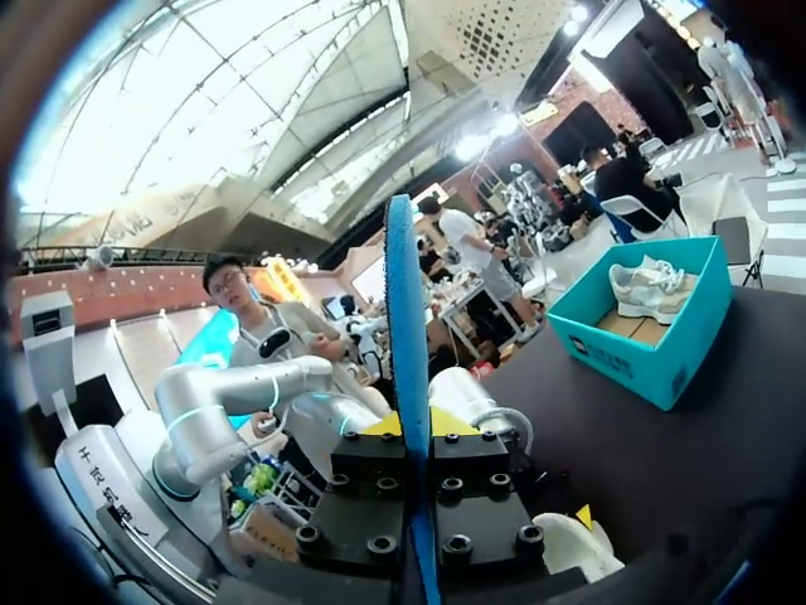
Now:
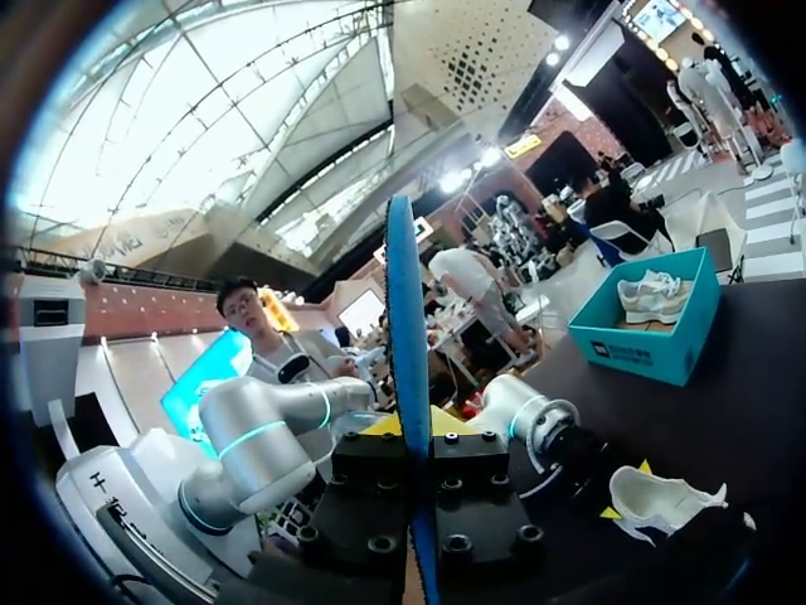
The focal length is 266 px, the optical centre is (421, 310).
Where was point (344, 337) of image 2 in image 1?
[349, 306]
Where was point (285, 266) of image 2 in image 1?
[299, 234]
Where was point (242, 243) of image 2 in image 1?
[255, 213]
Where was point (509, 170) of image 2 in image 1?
[525, 139]
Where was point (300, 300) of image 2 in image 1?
[313, 267]
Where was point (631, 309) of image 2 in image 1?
[624, 300]
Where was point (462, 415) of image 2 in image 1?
hidden
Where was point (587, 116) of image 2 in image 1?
[607, 88]
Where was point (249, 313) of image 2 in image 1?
[233, 291]
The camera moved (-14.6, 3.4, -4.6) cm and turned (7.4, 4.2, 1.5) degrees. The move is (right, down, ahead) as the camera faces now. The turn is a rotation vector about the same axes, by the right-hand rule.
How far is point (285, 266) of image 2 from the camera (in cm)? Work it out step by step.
Match in image 1: (299, 234)
Lens distortion: too large to triangulate
Depth ≈ 600.7 cm
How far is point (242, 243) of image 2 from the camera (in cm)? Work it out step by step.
Match in image 1: (255, 213)
Lens distortion: too large to triangulate
Depth ≈ 438.1 cm
